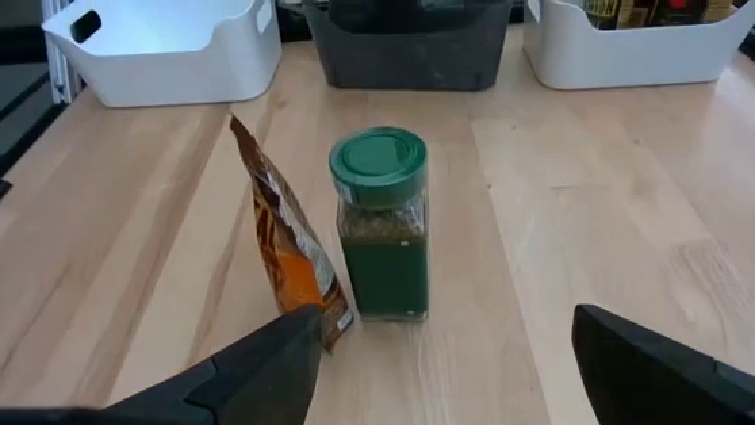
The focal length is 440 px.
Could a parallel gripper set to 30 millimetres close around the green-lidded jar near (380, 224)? No.
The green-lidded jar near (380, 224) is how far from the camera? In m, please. 0.20 metres.
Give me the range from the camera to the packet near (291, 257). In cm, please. 19 centimetres.
